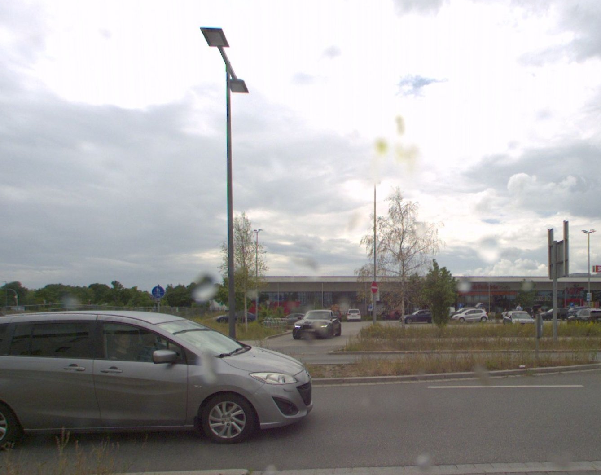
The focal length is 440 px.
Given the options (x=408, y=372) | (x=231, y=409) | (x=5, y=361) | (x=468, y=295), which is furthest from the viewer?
(x=468, y=295)

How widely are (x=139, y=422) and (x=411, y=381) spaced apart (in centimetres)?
512

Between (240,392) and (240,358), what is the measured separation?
65 centimetres

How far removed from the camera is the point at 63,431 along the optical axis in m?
5.52

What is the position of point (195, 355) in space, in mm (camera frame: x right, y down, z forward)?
(-1284, 1469, 5685)

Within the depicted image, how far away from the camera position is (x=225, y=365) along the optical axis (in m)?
5.44

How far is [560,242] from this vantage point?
15.4m

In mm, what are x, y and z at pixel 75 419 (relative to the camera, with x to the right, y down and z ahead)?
(-2604, 2143, 5493)

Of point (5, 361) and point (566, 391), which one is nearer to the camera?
point (5, 361)

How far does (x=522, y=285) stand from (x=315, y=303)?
32.2 metres

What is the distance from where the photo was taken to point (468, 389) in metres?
7.35

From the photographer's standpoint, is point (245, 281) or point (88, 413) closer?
point (88, 413)

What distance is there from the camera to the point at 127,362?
5.51 metres

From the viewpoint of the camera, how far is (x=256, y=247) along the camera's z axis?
25.6 meters

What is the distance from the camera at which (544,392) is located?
680 centimetres

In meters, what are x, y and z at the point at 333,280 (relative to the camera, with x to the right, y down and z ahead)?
(5.07, 6.17, 64.23)

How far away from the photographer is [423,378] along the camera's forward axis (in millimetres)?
8515

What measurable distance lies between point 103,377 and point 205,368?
1.15m

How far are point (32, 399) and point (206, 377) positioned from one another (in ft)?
6.64

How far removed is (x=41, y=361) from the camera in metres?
5.68

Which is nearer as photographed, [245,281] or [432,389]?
[432,389]

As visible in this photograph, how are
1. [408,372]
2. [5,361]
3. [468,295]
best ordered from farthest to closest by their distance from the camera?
[468,295] > [408,372] > [5,361]

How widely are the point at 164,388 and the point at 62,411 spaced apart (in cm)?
121
